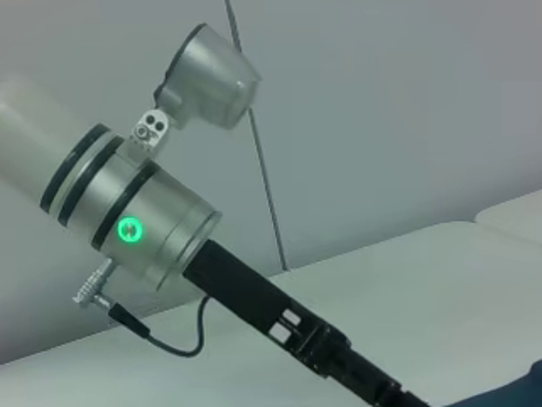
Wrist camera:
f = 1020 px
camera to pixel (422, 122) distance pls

95.8 centimetres, roughly.

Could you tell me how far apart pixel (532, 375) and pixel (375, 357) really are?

Around 12.0 centimetres.

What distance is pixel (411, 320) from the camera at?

About 76.0 centimetres.

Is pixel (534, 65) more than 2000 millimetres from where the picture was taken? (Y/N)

N

